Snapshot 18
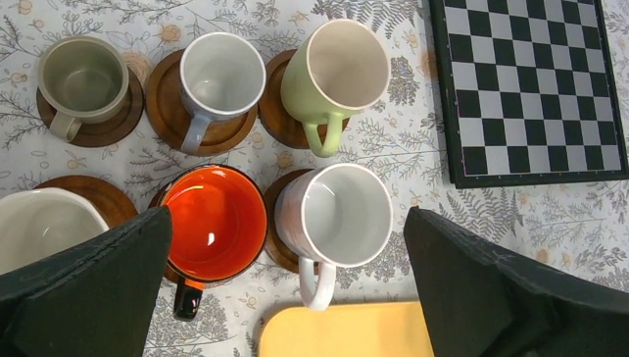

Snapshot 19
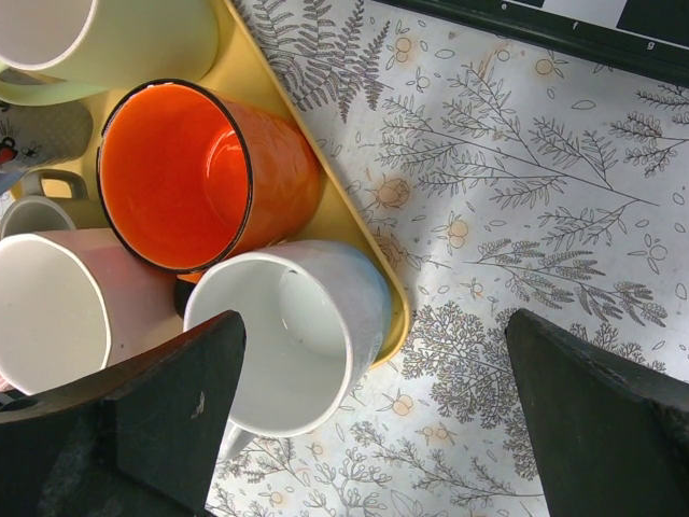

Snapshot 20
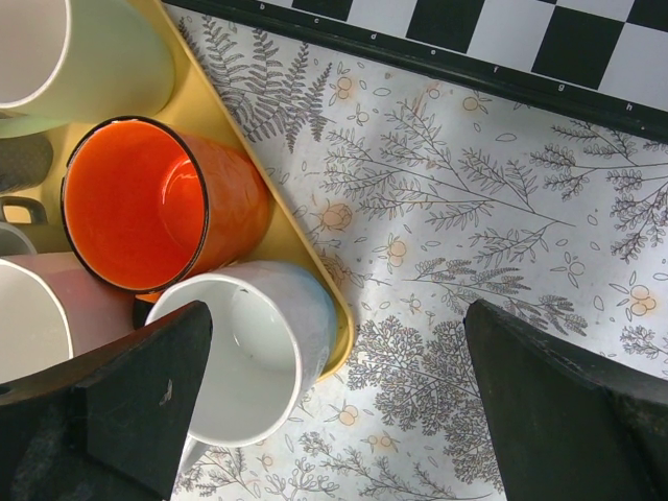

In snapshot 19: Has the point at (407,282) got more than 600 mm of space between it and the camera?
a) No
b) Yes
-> a
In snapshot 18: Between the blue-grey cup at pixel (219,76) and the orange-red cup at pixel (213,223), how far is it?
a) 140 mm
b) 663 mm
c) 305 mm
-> a
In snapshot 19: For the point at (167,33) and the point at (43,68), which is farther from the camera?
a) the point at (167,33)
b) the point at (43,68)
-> a
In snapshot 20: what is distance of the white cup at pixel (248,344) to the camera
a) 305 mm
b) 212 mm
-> a
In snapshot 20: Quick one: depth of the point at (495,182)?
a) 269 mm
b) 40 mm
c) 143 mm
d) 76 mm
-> a
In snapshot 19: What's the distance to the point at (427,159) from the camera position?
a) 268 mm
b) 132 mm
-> a
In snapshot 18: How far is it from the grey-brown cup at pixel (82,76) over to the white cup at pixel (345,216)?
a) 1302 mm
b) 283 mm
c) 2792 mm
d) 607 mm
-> b
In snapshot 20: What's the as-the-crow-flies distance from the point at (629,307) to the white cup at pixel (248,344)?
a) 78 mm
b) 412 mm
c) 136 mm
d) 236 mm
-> d
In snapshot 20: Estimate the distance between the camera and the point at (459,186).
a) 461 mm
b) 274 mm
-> b
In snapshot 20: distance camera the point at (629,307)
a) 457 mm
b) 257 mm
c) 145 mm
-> b
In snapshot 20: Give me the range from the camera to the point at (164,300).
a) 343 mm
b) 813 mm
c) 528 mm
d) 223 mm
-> d
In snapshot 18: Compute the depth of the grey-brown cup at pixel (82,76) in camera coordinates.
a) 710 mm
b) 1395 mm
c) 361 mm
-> c
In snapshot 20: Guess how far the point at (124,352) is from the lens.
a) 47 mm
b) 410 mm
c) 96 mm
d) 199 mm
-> c
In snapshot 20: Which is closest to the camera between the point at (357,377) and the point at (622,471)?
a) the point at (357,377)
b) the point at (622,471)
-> b
